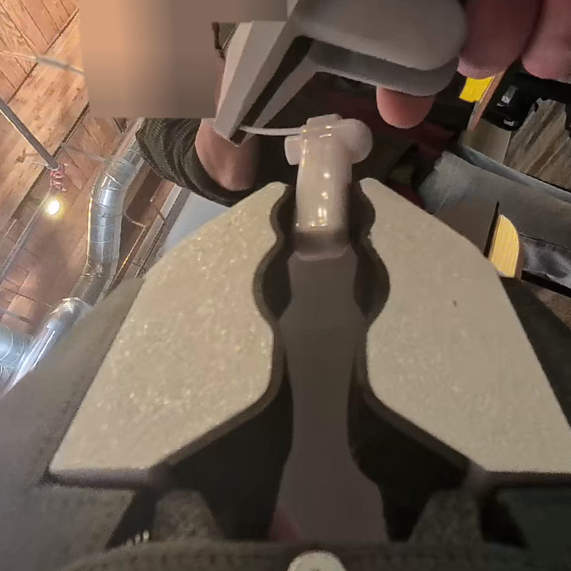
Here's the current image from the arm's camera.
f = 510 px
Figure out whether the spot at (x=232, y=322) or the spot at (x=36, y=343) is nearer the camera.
the spot at (x=232, y=322)
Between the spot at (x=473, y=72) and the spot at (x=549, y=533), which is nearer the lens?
the spot at (x=549, y=533)
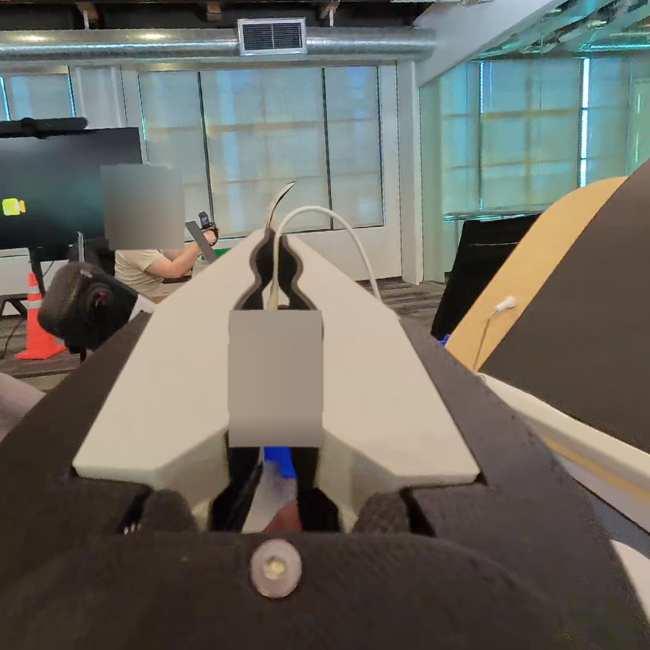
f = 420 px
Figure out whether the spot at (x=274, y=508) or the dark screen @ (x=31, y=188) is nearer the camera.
the spot at (x=274, y=508)
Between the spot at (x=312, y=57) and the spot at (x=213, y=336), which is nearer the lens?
the spot at (x=213, y=336)
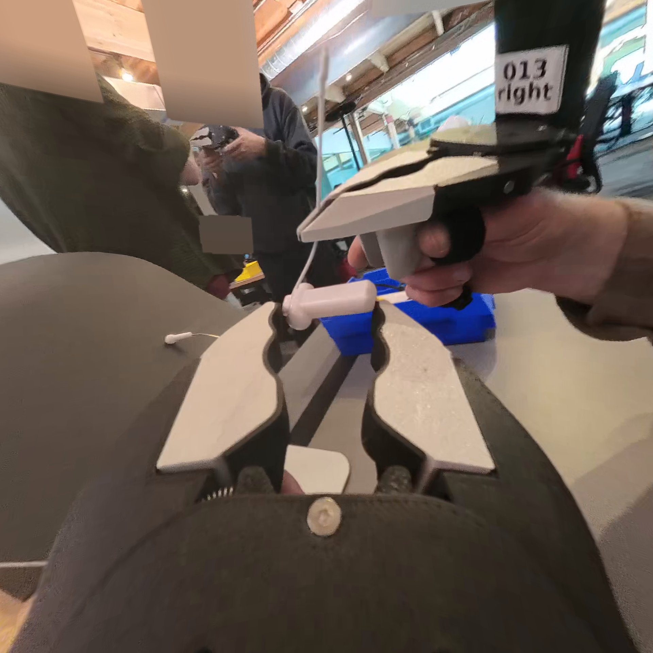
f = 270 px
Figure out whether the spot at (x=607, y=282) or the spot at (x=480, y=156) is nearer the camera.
the spot at (x=480, y=156)
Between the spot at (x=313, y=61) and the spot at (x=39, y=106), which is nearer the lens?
the spot at (x=39, y=106)
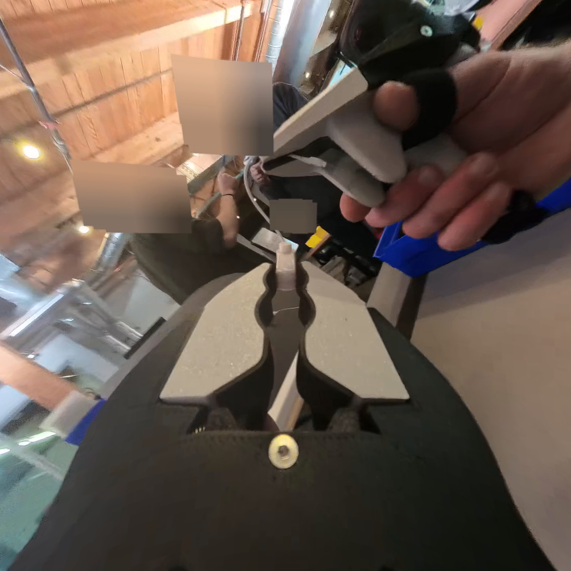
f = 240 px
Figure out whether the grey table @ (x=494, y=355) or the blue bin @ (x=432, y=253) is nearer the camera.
the grey table
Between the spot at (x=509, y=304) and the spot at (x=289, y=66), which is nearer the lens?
the spot at (x=509, y=304)
